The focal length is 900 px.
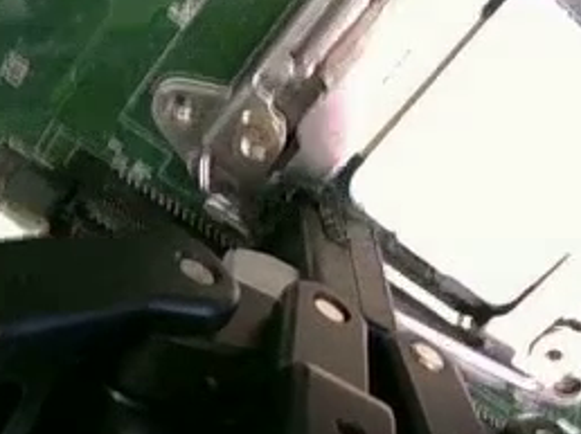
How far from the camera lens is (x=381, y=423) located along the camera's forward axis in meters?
0.098

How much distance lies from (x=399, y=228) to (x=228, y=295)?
47 millimetres

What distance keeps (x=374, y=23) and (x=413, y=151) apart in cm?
2.2

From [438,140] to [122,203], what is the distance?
5.5cm

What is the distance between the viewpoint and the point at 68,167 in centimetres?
15.2

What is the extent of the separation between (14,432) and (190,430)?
2.3cm

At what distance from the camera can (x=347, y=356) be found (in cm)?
11.2

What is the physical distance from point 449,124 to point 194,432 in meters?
0.065

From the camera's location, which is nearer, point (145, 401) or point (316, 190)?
point (145, 401)

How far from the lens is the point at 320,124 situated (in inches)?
5.77

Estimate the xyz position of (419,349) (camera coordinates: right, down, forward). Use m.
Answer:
(0.019, 0.019, 0.128)

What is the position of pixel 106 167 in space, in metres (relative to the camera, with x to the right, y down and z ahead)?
(-0.032, -0.008, 0.155)

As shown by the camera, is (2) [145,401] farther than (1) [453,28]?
No

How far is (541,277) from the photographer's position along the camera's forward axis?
160 mm

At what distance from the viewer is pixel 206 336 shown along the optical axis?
0.113 meters

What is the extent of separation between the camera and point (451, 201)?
5.96 inches

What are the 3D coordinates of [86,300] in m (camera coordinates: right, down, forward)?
(-0.023, 0.009, 0.100)

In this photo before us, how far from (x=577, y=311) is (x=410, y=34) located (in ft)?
0.204

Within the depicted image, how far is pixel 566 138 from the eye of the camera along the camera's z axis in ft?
0.482

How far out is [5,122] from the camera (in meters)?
0.153

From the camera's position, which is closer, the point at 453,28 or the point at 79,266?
the point at 79,266
